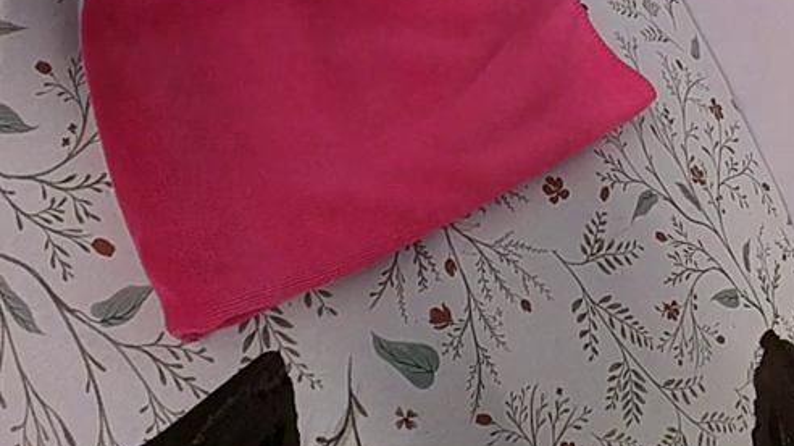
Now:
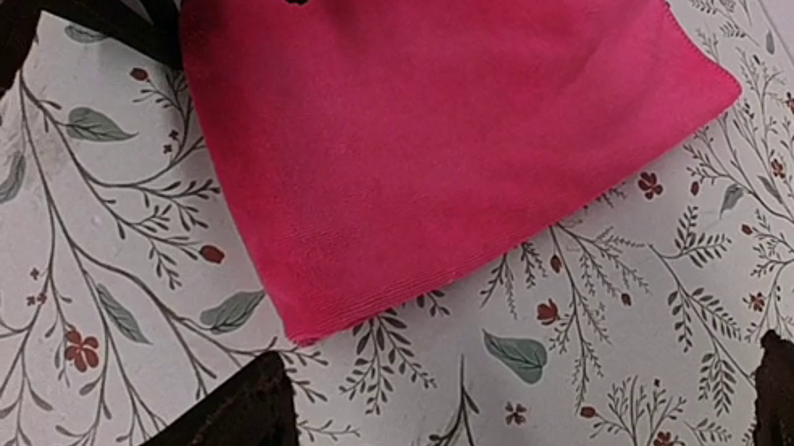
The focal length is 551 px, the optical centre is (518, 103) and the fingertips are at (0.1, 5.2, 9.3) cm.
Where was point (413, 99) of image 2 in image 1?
[305, 97]
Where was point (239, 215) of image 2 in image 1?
[126, 208]
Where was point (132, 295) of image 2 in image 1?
[27, 286]
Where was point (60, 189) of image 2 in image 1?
out of view
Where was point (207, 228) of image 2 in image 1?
[99, 221]
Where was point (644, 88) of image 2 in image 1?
[551, 90]
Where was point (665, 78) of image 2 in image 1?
[574, 81]
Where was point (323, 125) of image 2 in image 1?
[212, 121]
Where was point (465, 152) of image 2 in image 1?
[355, 151]
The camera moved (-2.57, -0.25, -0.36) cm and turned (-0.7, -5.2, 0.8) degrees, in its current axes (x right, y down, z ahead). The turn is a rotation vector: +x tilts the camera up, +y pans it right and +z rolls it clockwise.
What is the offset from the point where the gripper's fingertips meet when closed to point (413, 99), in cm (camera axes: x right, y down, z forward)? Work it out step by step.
In image 1: (305, 97)
Lens distortion: too large to triangulate
Depth ≈ 23.9 cm
Right of the camera = (x - centre x) × depth / focal length = (413 - 518) × 23.9 / 551 = -4.6 cm
Down from the camera = (y - centre y) × depth / focal length = (99 - 103) × 23.9 / 551 = -0.2 cm
From the fingertips = (right, down, depth) - fingertips = (-4.6, -0.2, 23.9) - (0.1, 5.2, 9.3) = (-4.7, -5.4, 14.6) cm
Between the fingers? no
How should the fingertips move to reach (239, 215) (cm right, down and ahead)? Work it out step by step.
In image 1: (126, 208)
Lens distortion: too large to triangulate
Depth ≈ 18.4 cm
Right of the camera ≈ -10.4 cm
Down from the camera ≈ 4.2 cm
From the fingertips = (right, down, depth) - fingertips = (-10.4, 4.2, 18.4) - (0.1, 5.2, 9.3) = (-10.5, -1.0, 9.1) cm
Between the fingers? no
